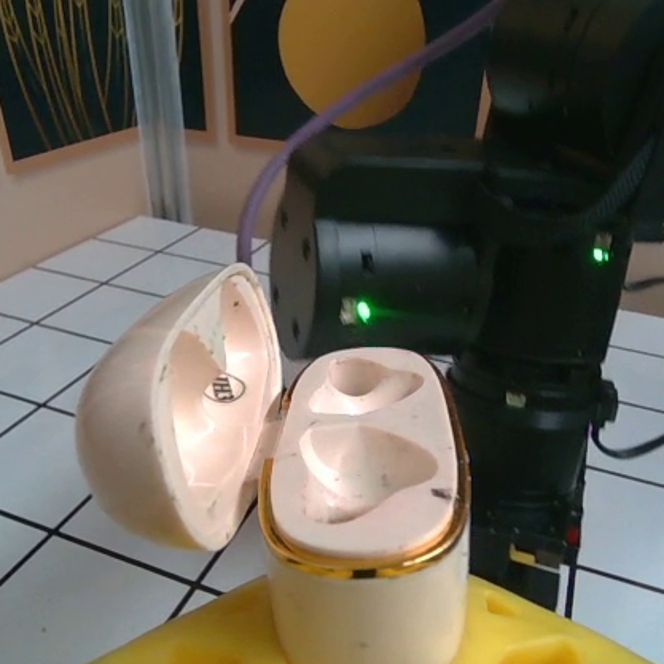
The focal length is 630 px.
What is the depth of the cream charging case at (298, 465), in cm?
7.5
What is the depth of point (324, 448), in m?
0.076
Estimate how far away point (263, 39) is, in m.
0.744
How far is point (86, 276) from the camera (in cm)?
68.4
